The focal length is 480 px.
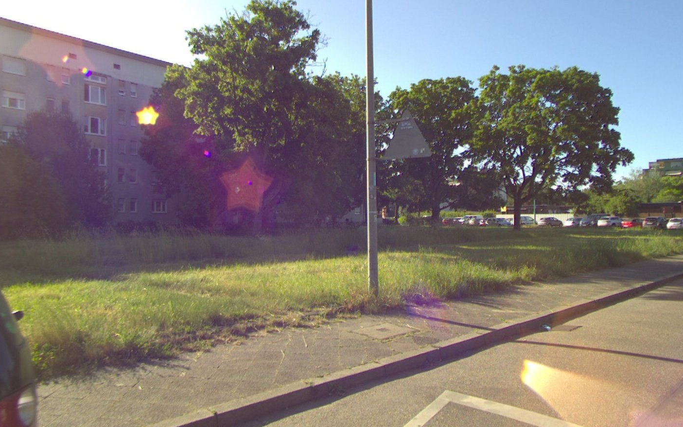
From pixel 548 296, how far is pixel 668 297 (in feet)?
8.26

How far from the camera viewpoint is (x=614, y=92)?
131ft

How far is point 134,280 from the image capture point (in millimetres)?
9332

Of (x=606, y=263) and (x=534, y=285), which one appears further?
(x=606, y=263)

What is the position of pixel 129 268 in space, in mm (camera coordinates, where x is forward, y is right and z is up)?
(10963, -5009, -1256)

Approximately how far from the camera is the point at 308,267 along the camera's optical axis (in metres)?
11.2

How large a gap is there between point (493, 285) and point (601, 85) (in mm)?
35648

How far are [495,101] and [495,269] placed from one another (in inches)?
1519

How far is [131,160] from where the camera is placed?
43585mm

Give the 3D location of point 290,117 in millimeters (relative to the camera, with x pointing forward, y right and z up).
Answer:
(26640, -2852, 5137)

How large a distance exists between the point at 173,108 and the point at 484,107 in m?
31.8

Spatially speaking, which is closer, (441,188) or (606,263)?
(606,263)

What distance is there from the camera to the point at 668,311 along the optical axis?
27.7ft

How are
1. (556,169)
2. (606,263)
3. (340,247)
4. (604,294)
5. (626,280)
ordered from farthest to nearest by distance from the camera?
(556,169)
(340,247)
(606,263)
(626,280)
(604,294)

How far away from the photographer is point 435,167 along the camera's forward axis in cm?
5133

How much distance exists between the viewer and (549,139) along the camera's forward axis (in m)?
40.2

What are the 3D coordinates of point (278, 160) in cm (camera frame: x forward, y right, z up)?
(2294, -305, 247)

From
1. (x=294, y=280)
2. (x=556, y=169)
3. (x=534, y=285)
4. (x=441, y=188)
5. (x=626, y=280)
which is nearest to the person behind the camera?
(x=294, y=280)

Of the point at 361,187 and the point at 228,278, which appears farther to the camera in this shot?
the point at 361,187

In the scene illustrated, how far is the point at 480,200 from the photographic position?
57828 mm

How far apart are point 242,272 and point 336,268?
250cm

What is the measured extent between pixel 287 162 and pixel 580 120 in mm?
24864

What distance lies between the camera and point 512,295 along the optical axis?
9227 millimetres
